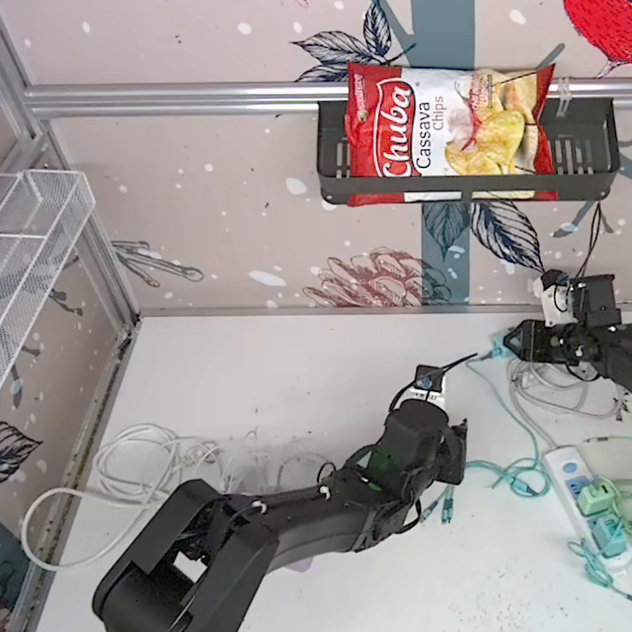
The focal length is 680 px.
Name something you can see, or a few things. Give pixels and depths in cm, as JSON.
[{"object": "red cassava chips bag", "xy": [401, 120], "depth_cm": 90.7}]
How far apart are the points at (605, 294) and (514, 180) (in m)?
0.211
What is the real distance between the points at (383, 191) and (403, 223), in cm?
24.1
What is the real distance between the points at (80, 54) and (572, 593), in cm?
98.2
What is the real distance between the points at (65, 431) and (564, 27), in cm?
98.9
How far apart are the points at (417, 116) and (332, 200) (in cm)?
16.2
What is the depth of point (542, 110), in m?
0.931
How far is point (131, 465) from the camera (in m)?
1.037
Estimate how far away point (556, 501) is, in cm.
99.2
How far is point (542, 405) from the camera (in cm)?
111.1
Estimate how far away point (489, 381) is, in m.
1.105
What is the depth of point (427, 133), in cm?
91.4
